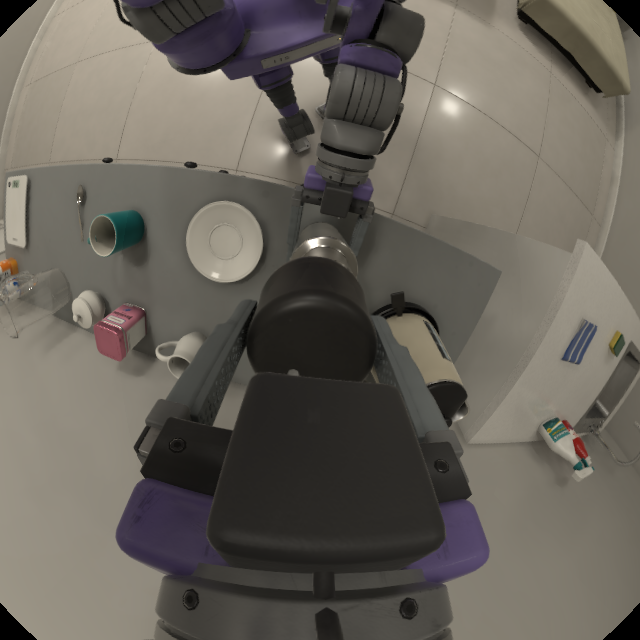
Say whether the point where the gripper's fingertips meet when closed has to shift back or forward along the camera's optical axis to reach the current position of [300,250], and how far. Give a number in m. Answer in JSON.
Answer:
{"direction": "forward", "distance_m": 0.092}

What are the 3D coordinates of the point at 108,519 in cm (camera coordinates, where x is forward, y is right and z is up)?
(20.8, -32.0, -30.2)

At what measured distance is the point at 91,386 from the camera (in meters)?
0.397

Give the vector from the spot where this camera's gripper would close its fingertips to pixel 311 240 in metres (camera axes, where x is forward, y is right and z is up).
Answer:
(0.088, -0.004, 0.081)

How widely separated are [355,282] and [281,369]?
0.073 meters

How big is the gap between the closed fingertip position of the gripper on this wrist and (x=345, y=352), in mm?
50

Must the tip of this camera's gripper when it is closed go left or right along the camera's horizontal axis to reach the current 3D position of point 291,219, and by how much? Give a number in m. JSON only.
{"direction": "left", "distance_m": 0.033}

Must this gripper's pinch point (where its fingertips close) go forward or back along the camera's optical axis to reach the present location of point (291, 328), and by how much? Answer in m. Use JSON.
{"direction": "back", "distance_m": 0.051}

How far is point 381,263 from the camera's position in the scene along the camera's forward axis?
46.3cm

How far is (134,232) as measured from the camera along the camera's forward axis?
380 millimetres

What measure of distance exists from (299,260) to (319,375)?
75mm

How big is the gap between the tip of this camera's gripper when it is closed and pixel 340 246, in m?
0.121

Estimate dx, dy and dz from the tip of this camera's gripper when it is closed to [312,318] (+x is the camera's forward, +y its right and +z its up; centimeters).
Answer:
(-5.3, 0.1, 0.0)

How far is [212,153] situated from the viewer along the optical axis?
3.318 feet

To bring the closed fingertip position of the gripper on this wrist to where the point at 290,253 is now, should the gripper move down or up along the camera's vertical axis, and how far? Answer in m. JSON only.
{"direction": "up", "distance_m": 0.096}

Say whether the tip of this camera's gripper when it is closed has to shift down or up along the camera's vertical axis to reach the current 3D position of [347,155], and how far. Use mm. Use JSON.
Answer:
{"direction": "up", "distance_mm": 173}

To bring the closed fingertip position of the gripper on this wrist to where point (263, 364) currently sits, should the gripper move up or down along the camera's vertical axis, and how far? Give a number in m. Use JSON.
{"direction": "down", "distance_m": 0.023}

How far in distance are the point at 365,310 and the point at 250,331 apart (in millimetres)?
58

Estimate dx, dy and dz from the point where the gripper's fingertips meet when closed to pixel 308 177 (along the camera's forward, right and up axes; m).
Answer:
(0.094, -0.008, 0.162)

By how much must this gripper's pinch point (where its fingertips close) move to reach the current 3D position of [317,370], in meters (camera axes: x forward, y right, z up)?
(-0.040, 0.004, -0.026)
